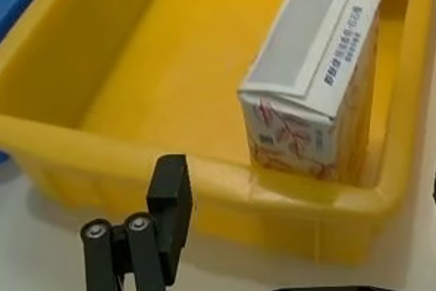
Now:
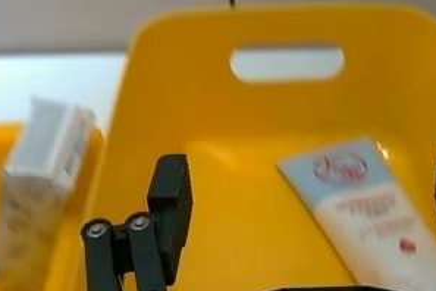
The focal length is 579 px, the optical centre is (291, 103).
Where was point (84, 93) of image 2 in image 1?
out of view
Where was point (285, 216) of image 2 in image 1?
out of view
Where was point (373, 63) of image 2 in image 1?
out of view
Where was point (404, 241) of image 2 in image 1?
out of view
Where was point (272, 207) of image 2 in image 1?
out of view
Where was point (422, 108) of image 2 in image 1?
out of view
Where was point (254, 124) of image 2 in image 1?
out of view
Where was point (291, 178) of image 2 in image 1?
out of view
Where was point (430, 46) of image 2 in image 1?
out of view
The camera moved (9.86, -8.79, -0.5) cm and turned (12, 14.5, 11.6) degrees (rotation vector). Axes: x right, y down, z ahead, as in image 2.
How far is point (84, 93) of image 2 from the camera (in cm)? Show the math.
Match in image 1: out of view, so can't triangulate
Estimated depth ≈ 48.8 cm
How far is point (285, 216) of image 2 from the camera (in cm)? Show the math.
Match in image 1: out of view, so can't triangulate
Estimated depth ≈ 39.7 cm
